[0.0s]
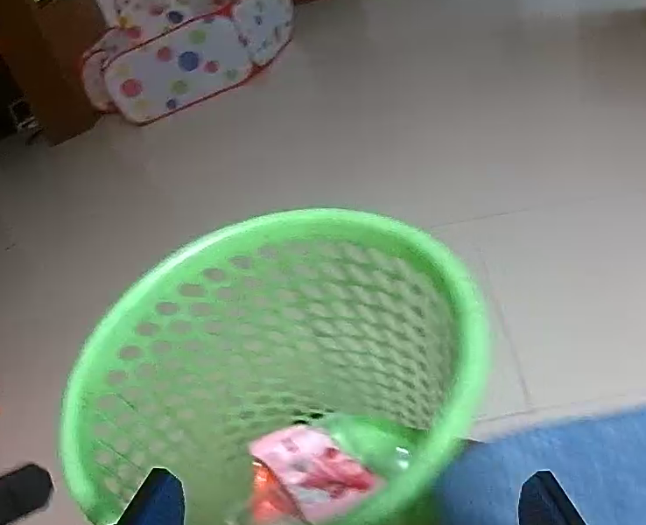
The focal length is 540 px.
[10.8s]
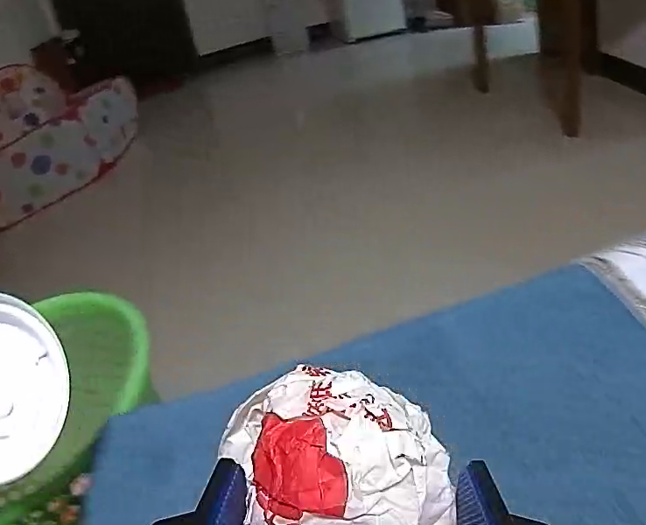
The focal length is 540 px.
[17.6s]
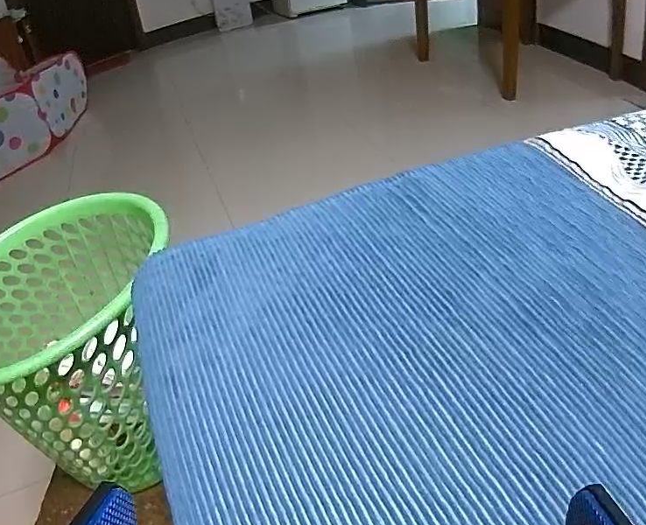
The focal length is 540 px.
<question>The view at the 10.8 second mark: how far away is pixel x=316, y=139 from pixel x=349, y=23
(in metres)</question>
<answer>2.06 meters</answer>
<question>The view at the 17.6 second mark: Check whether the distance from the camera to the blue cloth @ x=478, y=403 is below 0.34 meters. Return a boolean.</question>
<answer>true</answer>
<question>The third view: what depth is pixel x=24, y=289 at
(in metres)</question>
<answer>0.55 meters</answer>
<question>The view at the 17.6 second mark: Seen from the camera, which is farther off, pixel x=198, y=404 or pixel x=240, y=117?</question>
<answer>pixel x=240, y=117</answer>
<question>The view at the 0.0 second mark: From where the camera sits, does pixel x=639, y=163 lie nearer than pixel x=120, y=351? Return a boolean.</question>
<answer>false</answer>
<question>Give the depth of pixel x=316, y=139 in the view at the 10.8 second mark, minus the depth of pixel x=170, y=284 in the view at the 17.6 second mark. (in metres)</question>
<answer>2.11 meters</answer>
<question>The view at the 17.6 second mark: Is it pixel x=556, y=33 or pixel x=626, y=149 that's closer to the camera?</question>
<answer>pixel x=626, y=149</answer>
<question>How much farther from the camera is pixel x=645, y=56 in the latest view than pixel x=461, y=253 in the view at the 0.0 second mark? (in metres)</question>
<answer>0.89 meters</answer>
